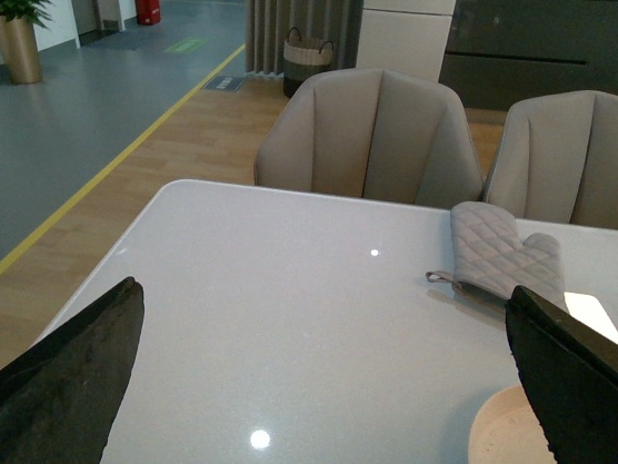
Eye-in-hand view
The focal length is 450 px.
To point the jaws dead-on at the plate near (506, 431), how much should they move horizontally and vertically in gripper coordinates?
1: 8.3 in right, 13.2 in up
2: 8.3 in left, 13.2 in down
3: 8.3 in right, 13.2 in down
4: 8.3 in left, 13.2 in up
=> 3
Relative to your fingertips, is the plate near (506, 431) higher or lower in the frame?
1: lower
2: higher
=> 1
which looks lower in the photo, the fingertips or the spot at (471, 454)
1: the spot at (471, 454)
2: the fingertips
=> 1
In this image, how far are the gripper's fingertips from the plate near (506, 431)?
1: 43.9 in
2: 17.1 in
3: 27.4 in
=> 2
